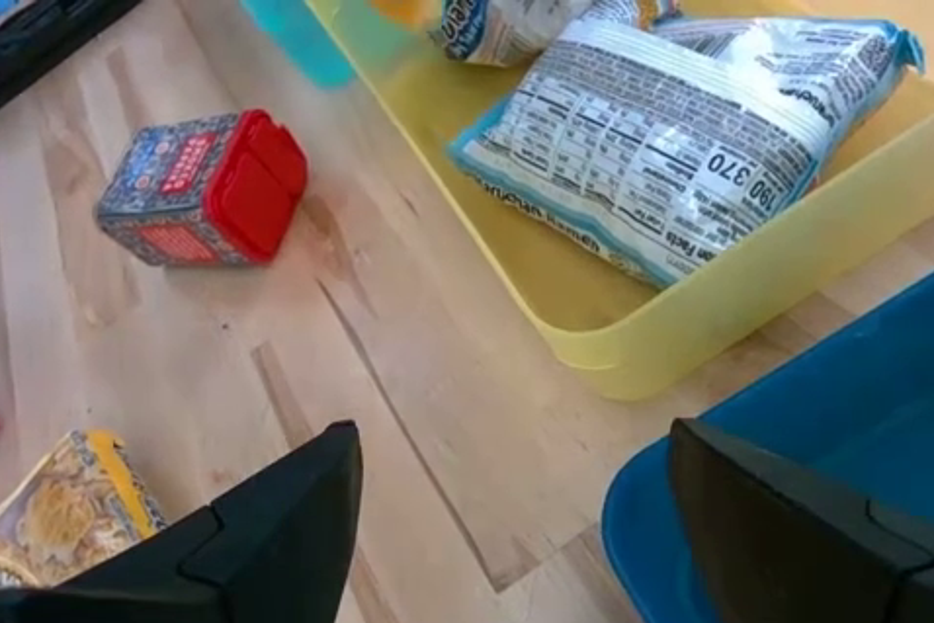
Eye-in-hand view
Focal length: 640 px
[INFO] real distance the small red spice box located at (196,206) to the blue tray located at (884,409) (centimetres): 27.2
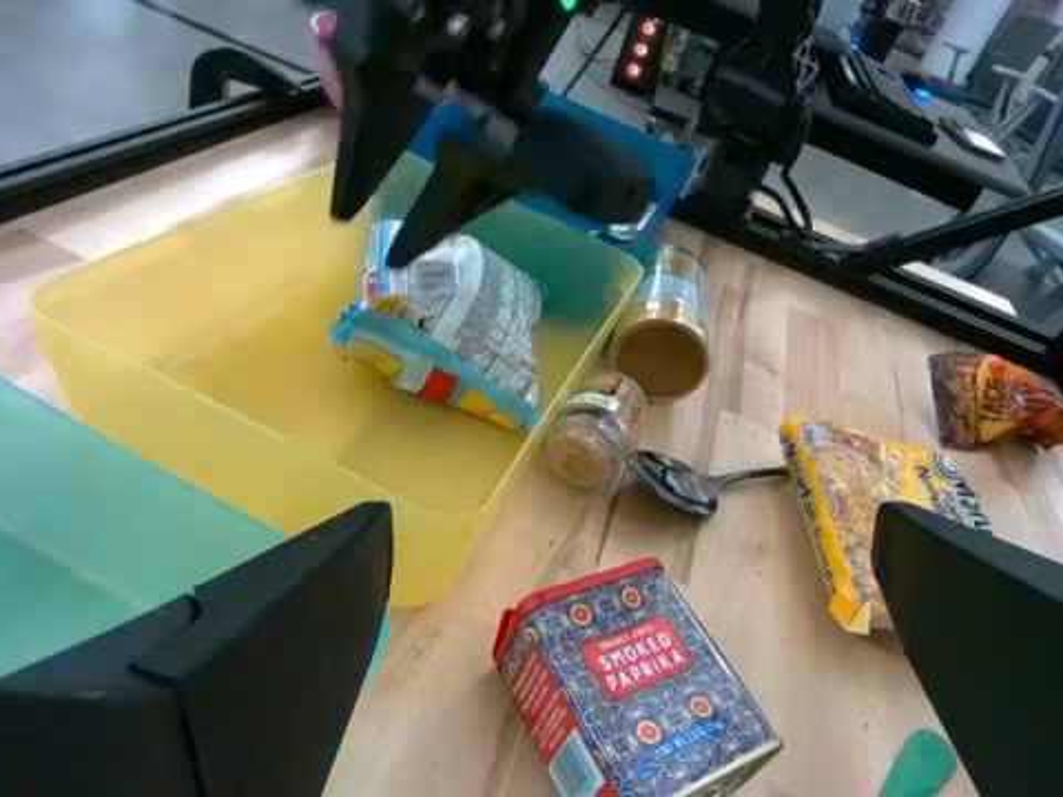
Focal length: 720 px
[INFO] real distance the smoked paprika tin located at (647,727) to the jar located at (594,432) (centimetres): 14.9
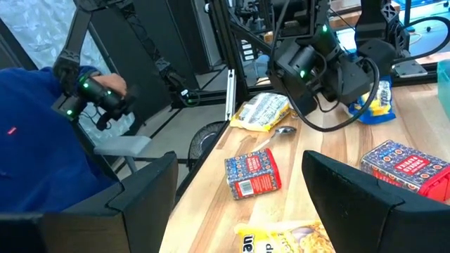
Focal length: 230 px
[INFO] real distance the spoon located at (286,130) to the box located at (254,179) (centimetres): 18.1
